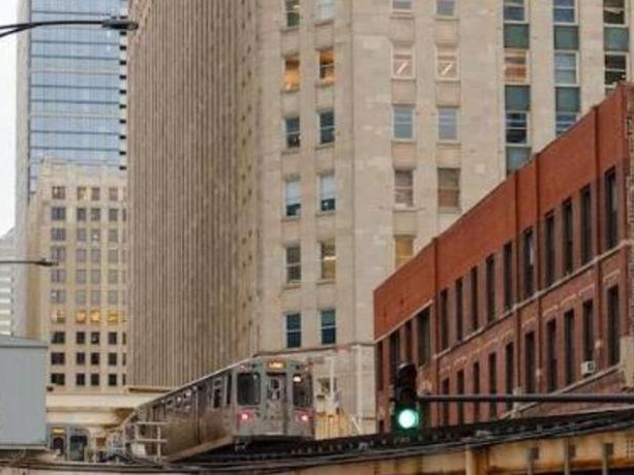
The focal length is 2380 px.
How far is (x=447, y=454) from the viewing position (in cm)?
5228

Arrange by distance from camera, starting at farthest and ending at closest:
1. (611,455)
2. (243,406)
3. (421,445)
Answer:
(243,406) > (421,445) > (611,455)

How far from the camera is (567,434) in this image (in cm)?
4456

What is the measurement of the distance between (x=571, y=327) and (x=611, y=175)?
5.06m

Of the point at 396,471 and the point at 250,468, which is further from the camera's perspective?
the point at 250,468

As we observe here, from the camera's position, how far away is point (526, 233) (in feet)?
210

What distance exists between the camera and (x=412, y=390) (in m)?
24.0

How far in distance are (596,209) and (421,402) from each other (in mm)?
32843

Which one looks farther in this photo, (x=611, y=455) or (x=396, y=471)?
(x=396, y=471)

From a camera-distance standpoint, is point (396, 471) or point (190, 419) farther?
point (190, 419)

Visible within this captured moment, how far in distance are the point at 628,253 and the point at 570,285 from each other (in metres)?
5.10

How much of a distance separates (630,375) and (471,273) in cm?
1643

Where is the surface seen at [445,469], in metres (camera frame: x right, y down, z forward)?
(2.84, 5.13, 52.56)

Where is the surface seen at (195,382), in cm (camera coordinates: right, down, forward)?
(-363, 436, 7125)

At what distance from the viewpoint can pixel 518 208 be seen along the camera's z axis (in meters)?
64.4

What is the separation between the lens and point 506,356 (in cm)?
6606

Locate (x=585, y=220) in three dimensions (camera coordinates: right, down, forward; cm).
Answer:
(664, -42, 5872)

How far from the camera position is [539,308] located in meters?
62.3

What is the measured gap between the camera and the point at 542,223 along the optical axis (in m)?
62.3

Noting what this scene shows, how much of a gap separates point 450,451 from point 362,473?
7.65 m

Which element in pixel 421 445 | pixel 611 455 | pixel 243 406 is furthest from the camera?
pixel 243 406

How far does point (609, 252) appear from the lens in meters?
56.2

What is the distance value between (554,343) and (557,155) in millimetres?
4886
